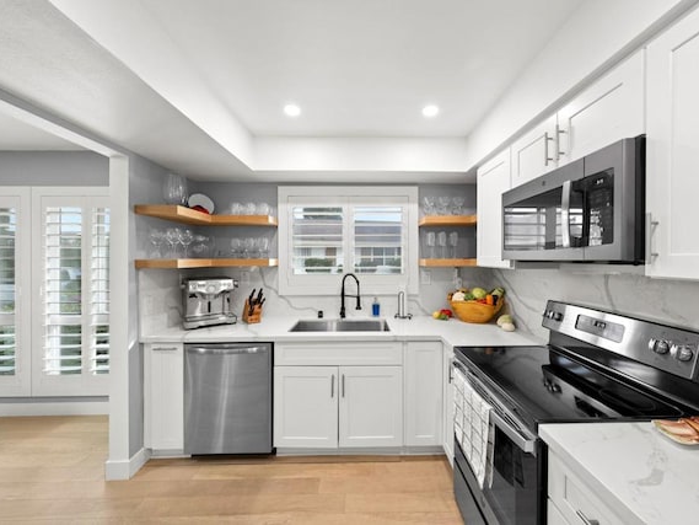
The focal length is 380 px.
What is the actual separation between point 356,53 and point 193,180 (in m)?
2.12

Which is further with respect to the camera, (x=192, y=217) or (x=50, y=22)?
(x=192, y=217)

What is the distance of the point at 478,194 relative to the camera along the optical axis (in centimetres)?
272

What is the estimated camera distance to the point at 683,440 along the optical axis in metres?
1.00

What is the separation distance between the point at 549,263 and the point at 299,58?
1582mm

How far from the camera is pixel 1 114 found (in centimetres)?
264

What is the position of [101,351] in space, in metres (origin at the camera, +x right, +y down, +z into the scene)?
(-2.18, 0.78, 3.46)

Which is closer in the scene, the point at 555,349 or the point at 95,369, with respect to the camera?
the point at 555,349

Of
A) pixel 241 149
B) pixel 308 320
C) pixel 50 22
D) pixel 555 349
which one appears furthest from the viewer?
pixel 308 320

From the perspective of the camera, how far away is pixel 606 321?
1652mm

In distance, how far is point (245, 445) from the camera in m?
2.66

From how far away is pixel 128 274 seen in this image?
252 centimetres

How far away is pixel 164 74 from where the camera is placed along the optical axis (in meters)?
1.68

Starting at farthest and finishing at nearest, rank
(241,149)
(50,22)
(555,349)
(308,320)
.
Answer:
1. (308,320)
2. (241,149)
3. (555,349)
4. (50,22)

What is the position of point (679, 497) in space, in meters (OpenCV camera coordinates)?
(0.72, 0.51, 0.79)

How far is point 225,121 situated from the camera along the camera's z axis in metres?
2.42

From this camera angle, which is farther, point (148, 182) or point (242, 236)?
point (242, 236)

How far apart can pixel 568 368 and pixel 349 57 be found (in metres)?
1.83

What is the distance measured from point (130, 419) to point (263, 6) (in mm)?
2535

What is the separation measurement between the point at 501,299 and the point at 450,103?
4.92 feet

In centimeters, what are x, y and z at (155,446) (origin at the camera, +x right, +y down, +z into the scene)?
(-133, 127, 268)

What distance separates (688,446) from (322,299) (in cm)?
268

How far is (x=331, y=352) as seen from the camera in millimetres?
2651
